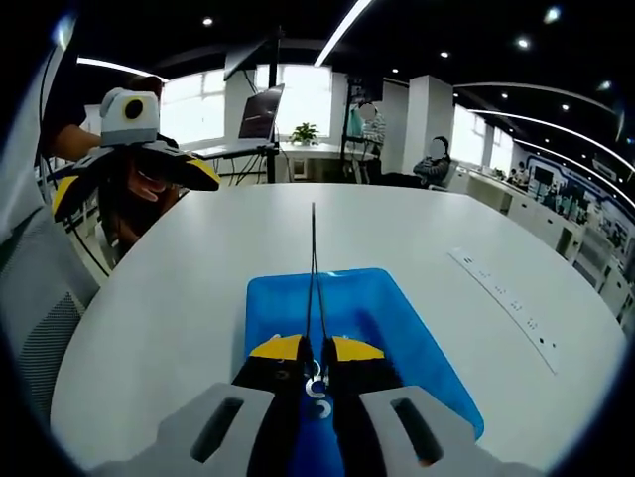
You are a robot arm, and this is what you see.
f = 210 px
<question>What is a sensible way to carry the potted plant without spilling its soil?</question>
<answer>Upright, holding the pot</answer>
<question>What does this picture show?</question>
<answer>A fisheye view of an office shows a gripper over a blue tray holding small pale curved pieces on a white table, with people and a second gripper-like device in the background.</answer>
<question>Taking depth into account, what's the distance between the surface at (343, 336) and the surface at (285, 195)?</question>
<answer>0.435 m</answer>
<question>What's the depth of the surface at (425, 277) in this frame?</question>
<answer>0.259 m</answer>
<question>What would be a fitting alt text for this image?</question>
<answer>A gripper reaches into a blue tray on a white table in a bright-windowed office.</answer>
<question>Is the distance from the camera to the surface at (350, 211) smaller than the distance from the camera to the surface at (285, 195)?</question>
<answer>Yes</answer>
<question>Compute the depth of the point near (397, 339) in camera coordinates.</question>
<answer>0.149 m</answer>
